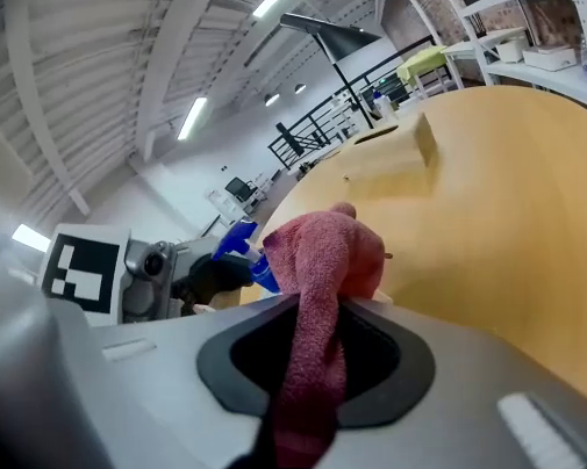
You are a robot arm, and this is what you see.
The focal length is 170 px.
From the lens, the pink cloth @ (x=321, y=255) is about 0.101 m away.
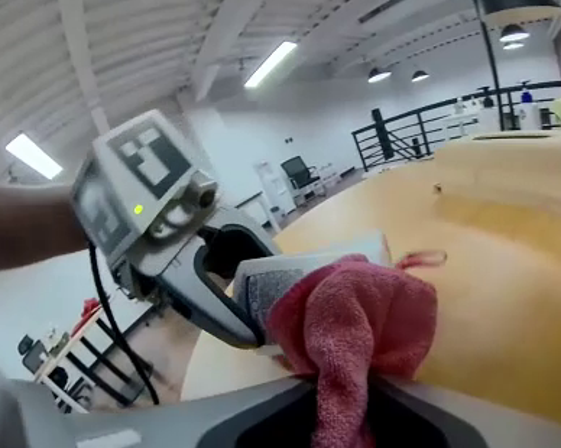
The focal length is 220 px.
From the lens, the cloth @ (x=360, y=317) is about 0.087 m away.
